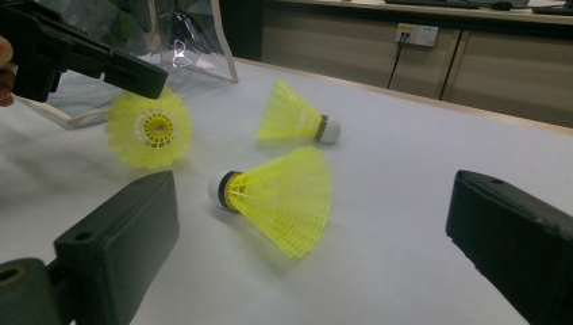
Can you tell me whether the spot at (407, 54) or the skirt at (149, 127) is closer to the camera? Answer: The skirt at (149, 127), by the look of it.
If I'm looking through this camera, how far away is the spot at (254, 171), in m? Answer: 0.190 meters from the camera.
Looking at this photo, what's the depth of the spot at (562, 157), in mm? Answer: 293 millimeters or so.
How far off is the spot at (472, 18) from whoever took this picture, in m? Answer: I'd say 1.215 meters.
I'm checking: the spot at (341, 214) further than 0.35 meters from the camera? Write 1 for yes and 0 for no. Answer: 0
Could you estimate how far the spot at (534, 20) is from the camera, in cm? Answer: Maybe 110.4 centimeters.
